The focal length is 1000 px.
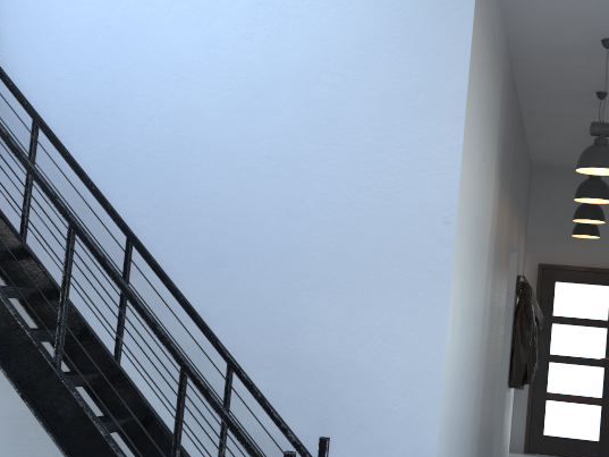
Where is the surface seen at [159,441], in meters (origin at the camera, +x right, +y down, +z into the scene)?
(-0.66, 0.97, 4.56)

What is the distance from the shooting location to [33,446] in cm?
502

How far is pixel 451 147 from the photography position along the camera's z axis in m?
4.65

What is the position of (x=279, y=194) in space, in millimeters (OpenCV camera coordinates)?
(-119, -163, 4836)

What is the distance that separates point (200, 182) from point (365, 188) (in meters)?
0.83

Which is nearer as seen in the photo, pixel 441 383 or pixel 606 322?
pixel 441 383

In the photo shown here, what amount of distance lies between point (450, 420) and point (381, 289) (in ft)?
2.77

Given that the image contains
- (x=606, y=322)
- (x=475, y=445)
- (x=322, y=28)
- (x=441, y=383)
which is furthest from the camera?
(x=606, y=322)

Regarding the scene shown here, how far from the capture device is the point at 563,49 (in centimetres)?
680

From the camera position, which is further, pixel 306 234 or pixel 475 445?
pixel 475 445

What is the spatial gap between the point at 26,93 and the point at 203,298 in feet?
4.74

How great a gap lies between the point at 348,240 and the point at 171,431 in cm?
126

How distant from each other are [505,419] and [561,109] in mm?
3266

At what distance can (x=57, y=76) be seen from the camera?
5203 mm

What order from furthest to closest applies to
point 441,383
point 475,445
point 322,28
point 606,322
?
point 606,322 > point 475,445 > point 322,28 > point 441,383

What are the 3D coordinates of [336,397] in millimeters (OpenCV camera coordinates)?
(148, 787, 4662)

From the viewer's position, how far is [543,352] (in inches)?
452

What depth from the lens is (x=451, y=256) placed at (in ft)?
15.1

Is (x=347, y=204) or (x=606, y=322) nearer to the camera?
(x=347, y=204)

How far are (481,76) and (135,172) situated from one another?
1848mm

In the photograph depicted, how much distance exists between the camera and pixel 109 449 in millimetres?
4012

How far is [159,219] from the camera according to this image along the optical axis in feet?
16.3

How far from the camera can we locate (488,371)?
7250 mm
